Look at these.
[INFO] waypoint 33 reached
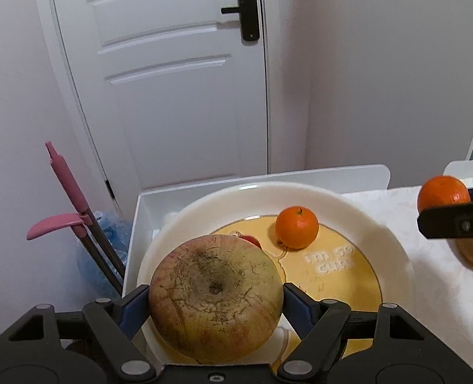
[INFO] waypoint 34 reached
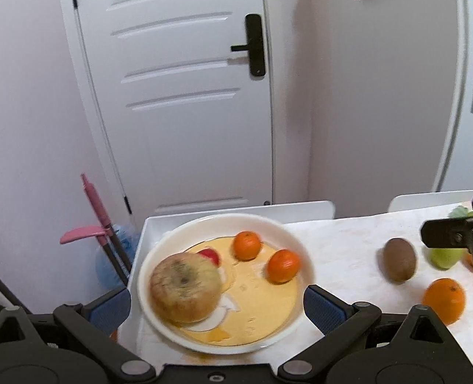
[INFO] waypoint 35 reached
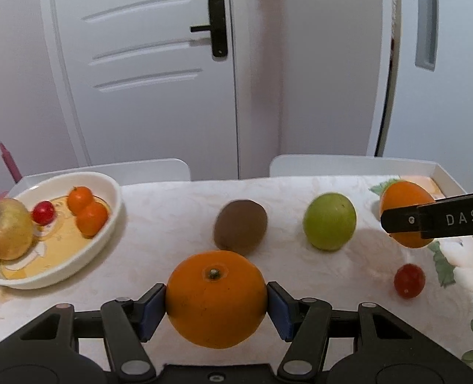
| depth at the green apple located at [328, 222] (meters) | 0.238 |
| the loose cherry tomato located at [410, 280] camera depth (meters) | 0.195 |
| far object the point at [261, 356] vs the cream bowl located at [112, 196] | cream bowl located at [112, 196] |
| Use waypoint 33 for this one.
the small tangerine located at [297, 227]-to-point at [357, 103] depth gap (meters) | 0.557 |
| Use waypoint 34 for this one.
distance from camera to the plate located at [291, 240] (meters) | 0.334 |
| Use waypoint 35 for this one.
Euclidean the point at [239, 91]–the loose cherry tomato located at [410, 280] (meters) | 1.074 |
